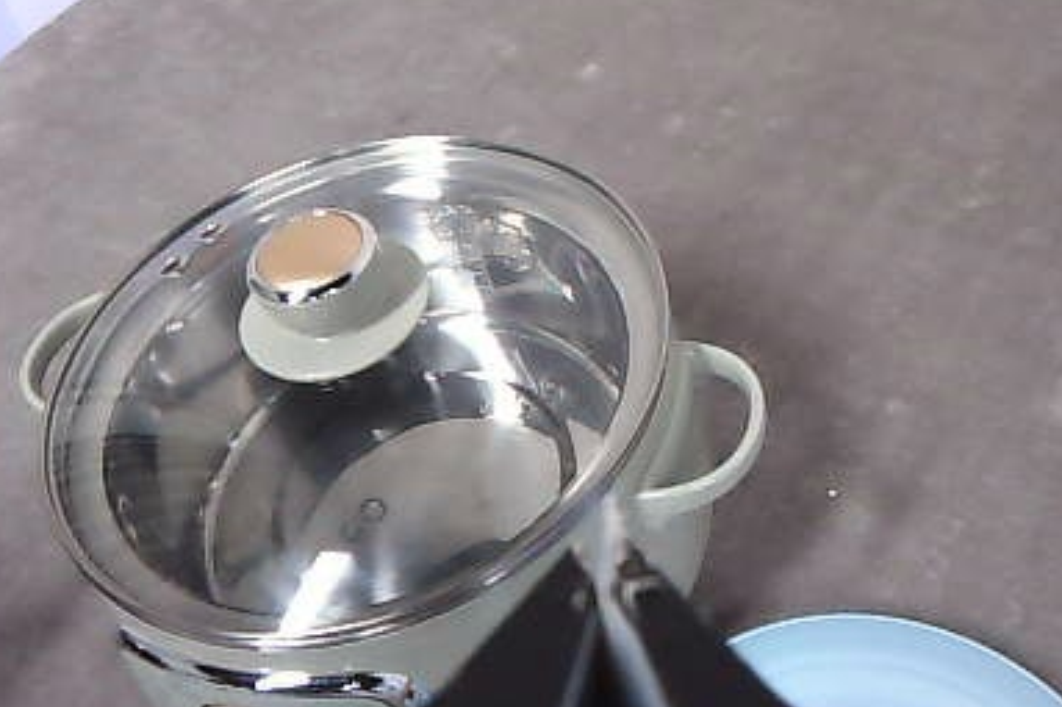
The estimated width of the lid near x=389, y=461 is 0.236 metres.
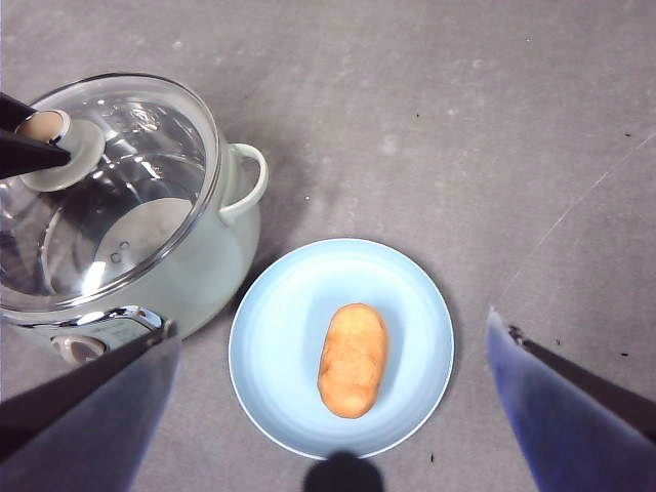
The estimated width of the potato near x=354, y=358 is 0.051 metres.
